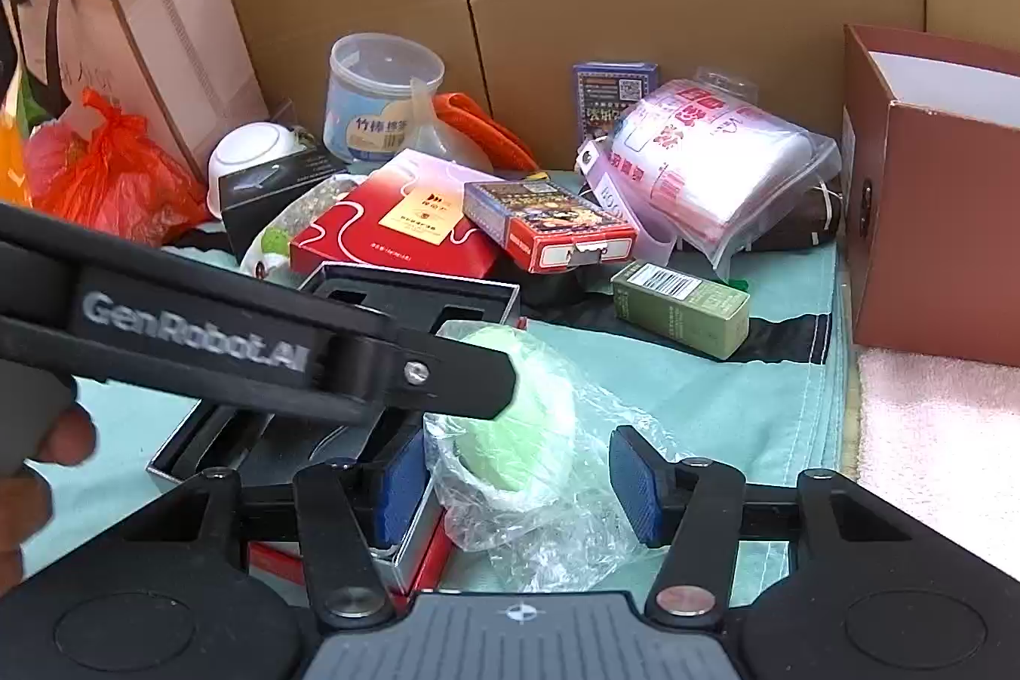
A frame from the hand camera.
1. Planning a pinch grasp on the small olive box at (704, 315): how wide is it? Report lengths in cm.
Roughly 2.9 centimetres.
2. The small olive box at (704, 315) — depth? Report lengths in cm.
Roughly 22.9 centimetres.
